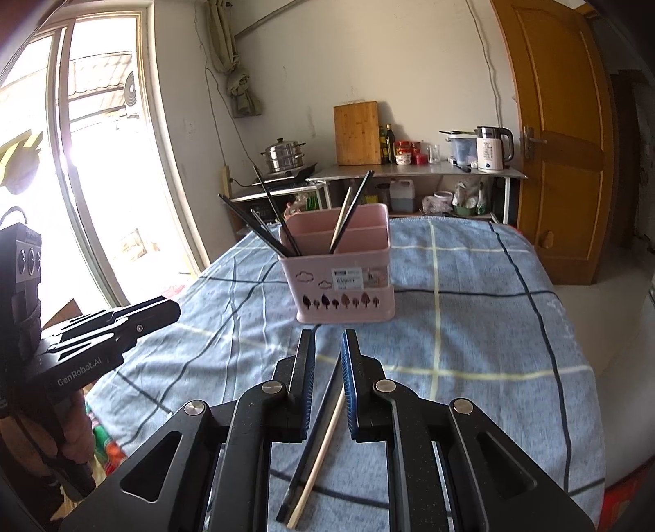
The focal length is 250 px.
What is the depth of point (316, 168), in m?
1.729
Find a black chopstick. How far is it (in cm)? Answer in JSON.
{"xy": [355, 200], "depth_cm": 27.3}
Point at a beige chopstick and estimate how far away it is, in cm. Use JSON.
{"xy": [324, 446], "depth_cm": 20.6}
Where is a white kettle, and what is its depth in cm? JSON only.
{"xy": [492, 159], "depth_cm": 93.5}
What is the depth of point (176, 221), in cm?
138.8
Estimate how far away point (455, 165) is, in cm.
123.8
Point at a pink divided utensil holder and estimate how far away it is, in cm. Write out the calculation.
Location: (344, 287)
Edges: (283, 269), (389, 261)
Size in pixels = sqrt((389 - 283)^2 + (269 - 261)^2) = 106 px
Actual size ≈ 13.8 cm
Distance from the camera = focal length * actual size / size in pixels = 250 * 13.8 / 106 = 32.5 cm
